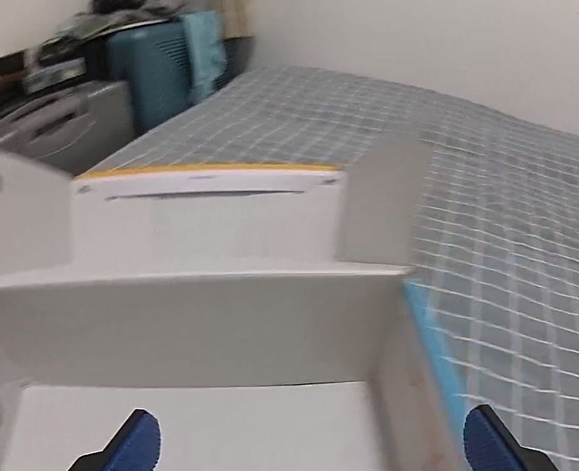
The estimated depth of pixel 461,11 from the camera is 92.4 cm.
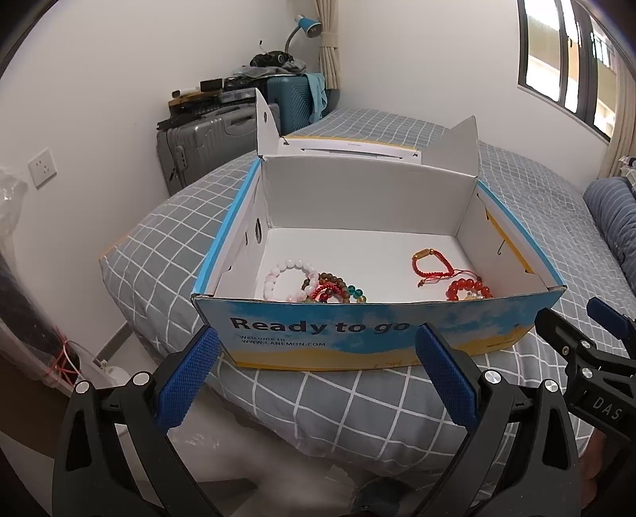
The estimated depth of pixel 452,147 from the camera is 38.4 cm.
